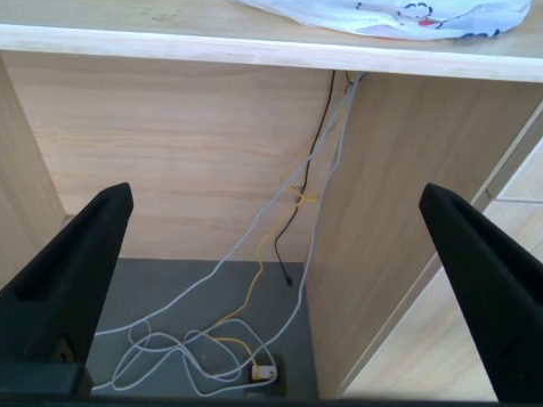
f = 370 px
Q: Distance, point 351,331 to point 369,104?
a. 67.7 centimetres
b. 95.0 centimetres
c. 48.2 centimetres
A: c
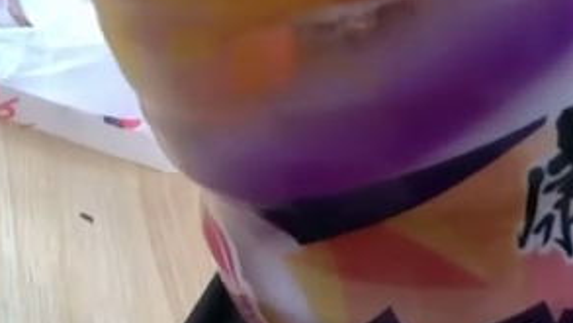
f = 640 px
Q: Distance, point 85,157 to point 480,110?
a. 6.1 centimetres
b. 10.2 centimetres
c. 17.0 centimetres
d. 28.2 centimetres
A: d
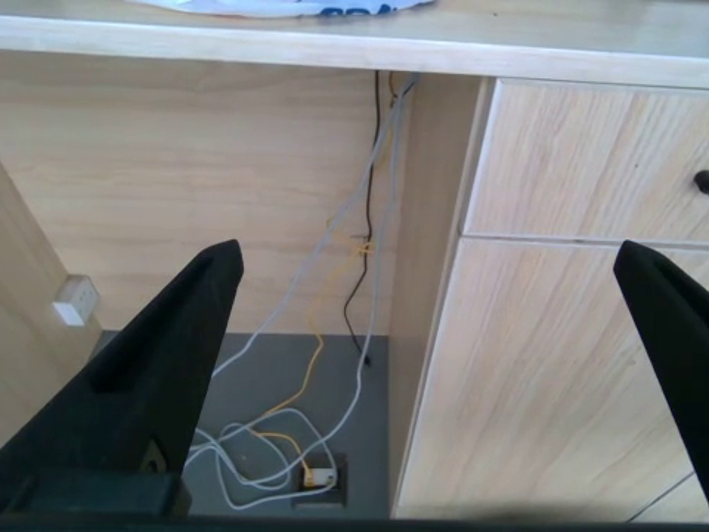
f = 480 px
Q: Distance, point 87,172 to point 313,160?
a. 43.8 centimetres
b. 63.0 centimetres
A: a
